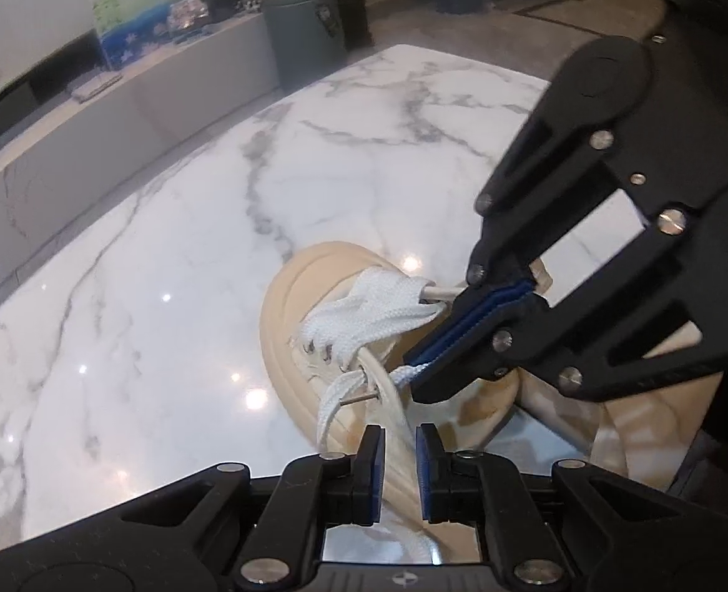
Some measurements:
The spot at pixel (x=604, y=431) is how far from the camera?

roughly 15.8 cm

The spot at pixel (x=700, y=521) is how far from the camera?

roughly 5.4 cm

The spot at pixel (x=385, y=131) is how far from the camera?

roughly 47.5 cm

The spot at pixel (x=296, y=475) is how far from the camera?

roughly 9.9 cm

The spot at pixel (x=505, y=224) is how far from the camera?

roughly 14.7 cm

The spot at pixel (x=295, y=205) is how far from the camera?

roughly 41.3 cm

